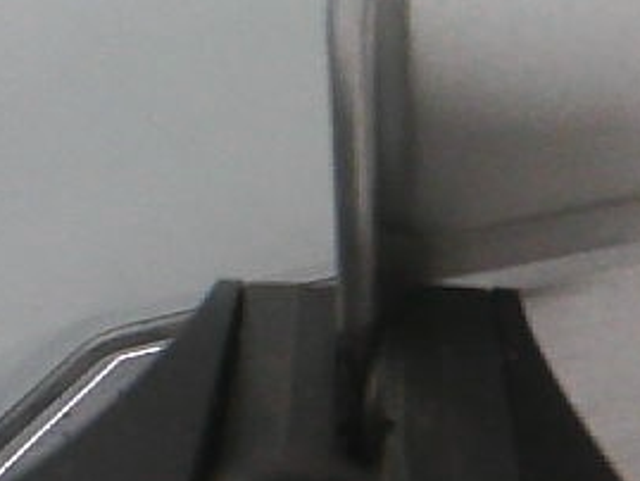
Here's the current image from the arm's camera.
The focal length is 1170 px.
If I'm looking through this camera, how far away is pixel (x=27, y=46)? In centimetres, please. 93.6 centimetres
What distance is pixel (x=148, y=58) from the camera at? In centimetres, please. 96.0 centimetres
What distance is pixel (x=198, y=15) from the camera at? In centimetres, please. 96.2 centimetres
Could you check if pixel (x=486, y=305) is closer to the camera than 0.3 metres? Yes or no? Yes
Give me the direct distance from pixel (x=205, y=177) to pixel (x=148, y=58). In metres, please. 0.114 metres
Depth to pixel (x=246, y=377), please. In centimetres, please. 10.7 centimetres
